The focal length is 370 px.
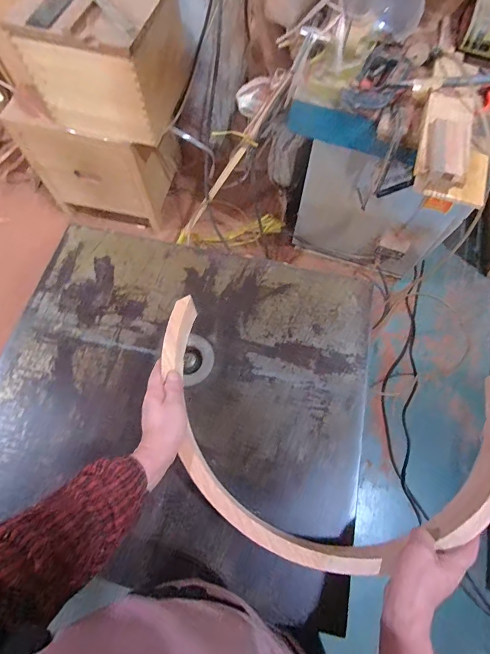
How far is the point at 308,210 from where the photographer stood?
54.06 inches

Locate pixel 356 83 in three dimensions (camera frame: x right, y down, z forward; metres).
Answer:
(0.264, -0.573, 0.814)

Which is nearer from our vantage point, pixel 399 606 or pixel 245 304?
pixel 399 606

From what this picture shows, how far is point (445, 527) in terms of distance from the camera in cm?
52.8

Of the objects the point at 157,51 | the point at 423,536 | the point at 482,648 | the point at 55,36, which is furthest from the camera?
the point at 482,648

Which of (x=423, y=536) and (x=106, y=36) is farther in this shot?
(x=106, y=36)

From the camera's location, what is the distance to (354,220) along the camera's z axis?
1.37 m

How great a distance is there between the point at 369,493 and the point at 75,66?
1.67 meters

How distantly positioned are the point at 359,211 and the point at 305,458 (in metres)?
1.01

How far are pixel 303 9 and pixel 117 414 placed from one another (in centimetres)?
95.6

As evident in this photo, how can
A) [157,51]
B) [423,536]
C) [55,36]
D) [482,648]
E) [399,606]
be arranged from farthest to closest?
[482,648] → [157,51] → [55,36] → [423,536] → [399,606]

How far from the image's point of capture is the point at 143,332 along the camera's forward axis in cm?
68.9

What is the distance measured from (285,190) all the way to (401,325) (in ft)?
2.59

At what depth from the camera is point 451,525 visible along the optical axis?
1.724ft

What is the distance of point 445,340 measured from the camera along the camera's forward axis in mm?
1511

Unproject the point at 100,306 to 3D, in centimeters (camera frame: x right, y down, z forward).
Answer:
(-27.2, -4.1, 71.4)

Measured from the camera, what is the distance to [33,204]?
1.74m

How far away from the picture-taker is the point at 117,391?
668 mm

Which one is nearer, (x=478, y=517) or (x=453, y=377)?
(x=478, y=517)

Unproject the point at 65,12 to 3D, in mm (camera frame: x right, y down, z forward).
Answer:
(-472, -830, 942)

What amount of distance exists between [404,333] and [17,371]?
1389 mm

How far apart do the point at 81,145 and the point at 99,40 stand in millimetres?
490

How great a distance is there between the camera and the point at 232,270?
2.419ft
